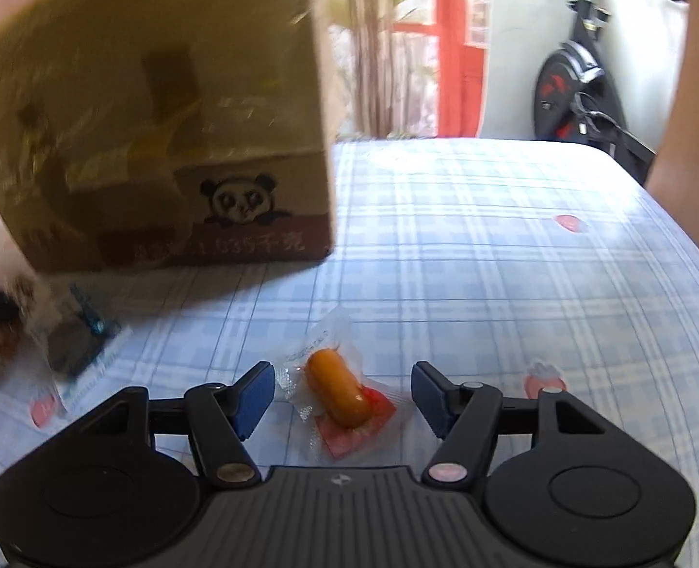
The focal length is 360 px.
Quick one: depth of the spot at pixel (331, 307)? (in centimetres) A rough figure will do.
About 21 centimeters.
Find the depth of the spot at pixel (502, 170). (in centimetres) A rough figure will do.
About 32 centimeters.
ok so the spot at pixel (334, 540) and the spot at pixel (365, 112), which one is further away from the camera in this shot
The spot at pixel (365, 112).
